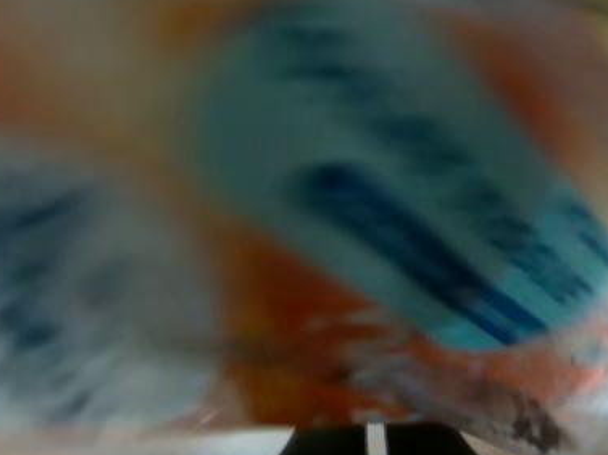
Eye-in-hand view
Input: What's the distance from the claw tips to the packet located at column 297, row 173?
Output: Around 41 millimetres.
